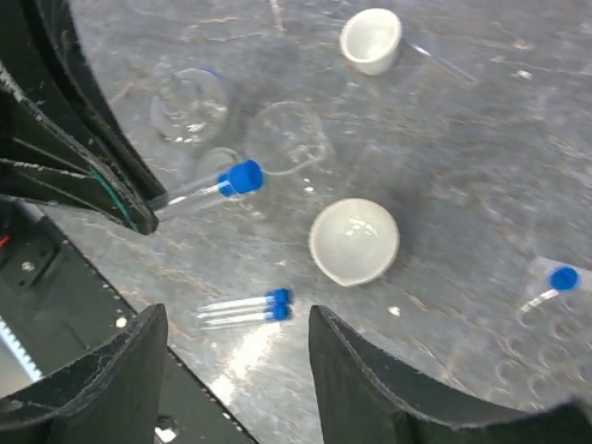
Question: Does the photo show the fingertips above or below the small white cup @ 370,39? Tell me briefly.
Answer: In the photo, the fingertips are below the small white cup @ 370,39.

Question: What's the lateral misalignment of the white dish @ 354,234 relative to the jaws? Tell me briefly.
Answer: Roughly 89 millimetres right.

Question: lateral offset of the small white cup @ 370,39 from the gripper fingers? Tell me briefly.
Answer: Roughly 106 millimetres right.

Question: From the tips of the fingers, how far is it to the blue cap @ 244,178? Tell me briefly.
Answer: I estimate 66 millimetres.

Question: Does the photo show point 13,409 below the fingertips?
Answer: Yes.

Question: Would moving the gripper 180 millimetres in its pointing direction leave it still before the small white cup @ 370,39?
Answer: yes

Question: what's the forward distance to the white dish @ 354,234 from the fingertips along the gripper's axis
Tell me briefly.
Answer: About 163 millimetres along the axis.

